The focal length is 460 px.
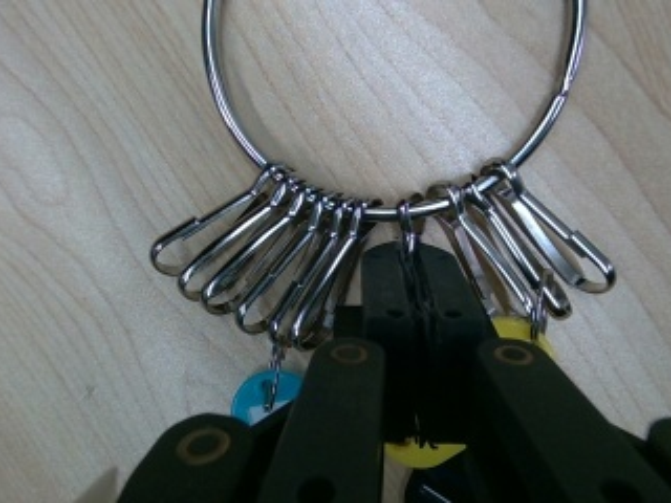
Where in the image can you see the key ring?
(395, 116)

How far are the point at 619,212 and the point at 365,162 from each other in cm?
6.1

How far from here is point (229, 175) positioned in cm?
10.9

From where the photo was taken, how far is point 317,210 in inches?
4.23

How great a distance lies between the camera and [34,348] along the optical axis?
11.8 centimetres

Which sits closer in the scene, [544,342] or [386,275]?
[386,275]

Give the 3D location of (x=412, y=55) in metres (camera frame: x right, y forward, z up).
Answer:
(0.018, 0.103, 0.045)

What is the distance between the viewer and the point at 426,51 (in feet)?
0.335

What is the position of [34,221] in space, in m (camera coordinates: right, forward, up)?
(-0.072, 0.114, 0.007)

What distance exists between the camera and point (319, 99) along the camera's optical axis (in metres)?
0.106

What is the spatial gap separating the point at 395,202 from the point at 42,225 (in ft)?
0.279

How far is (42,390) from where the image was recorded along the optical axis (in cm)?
11.9

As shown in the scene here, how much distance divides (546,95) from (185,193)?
0.087m

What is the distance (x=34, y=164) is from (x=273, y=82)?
60 millimetres

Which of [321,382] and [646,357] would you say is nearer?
[321,382]

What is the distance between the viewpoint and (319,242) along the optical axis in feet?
0.360

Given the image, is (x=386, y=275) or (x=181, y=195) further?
(x=181, y=195)

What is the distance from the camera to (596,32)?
0.321ft
